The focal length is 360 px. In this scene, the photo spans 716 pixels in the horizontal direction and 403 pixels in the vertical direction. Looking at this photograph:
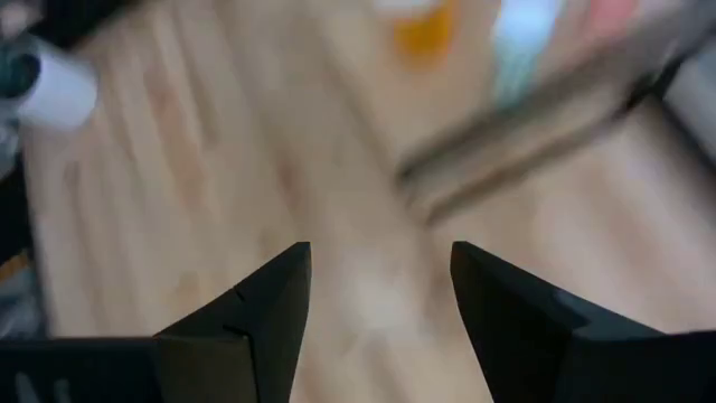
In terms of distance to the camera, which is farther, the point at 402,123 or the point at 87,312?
the point at 87,312

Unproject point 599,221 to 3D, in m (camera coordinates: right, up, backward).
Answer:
(0.220, -0.019, -0.325)

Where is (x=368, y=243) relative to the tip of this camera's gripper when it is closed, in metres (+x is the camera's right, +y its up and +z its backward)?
(0.004, -0.027, -0.274)

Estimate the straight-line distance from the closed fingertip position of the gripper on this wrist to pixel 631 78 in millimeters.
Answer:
199

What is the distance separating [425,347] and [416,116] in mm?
235

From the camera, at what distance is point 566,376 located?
0.059 metres

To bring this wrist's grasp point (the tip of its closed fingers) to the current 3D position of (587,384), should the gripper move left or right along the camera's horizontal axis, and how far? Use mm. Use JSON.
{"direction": "right", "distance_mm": 25}

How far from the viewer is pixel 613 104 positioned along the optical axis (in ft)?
1.112

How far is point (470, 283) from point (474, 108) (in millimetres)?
320

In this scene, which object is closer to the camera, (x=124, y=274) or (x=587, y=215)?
(x=587, y=215)

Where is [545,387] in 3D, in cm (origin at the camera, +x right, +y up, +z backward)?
(3.4, -3.4, -6.5)

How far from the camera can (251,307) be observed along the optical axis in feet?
0.220

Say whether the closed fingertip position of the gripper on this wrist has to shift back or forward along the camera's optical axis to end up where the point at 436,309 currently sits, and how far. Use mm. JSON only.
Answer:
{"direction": "forward", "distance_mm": 242}

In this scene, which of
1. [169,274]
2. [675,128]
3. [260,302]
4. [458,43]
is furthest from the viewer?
[169,274]

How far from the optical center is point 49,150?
0.551 meters

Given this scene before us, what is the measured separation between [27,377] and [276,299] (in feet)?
0.134

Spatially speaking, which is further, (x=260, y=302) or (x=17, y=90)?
(x=17, y=90)

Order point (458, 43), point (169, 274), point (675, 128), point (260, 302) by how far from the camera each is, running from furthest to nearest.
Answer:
point (169, 274) → point (458, 43) → point (675, 128) → point (260, 302)

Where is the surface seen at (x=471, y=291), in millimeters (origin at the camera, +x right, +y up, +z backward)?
(30, -23, -92)

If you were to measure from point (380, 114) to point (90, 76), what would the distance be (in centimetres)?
45.3

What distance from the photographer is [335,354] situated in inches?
14.63

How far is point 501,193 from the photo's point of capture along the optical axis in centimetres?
35.3

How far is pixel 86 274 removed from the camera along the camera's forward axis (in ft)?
1.592

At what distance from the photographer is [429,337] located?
34.9 cm

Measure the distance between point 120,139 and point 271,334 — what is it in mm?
556

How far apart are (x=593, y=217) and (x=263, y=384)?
0.350m

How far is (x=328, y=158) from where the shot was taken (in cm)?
41.4
